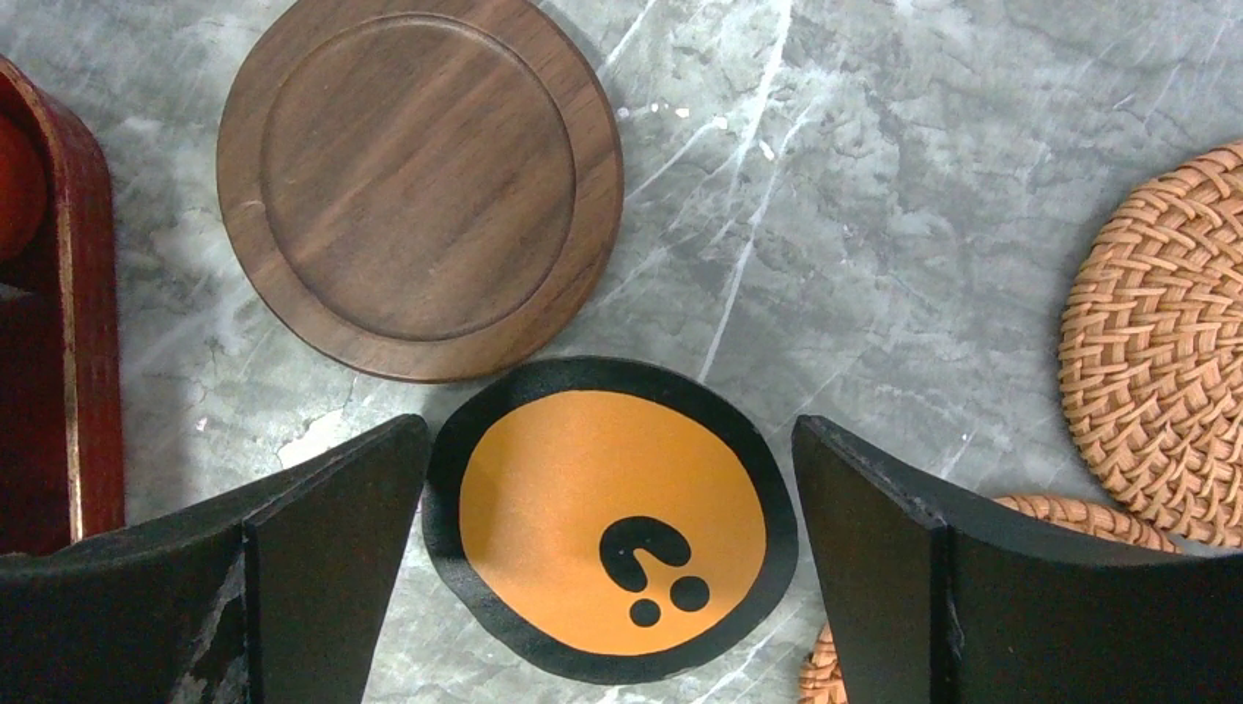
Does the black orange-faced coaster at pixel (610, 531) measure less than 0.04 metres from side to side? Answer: No.
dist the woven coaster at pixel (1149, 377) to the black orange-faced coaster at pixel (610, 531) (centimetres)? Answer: Best guess: 13.2 centimetres.
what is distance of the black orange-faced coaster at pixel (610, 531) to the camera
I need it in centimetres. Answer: It's about 15.5 centimetres away.
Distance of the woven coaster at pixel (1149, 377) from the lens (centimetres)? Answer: Approximately 14.7 centimetres.
